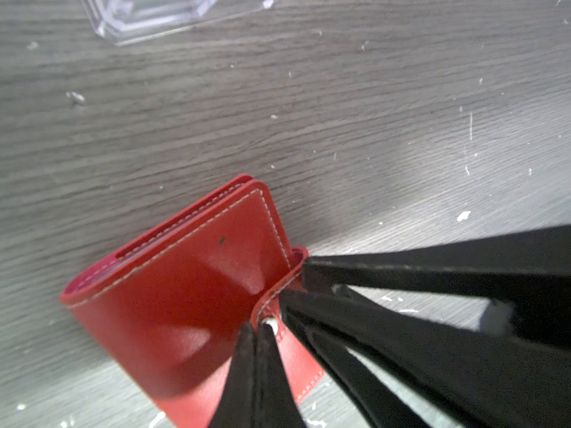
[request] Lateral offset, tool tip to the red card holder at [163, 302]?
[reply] Left 2.8 cm.
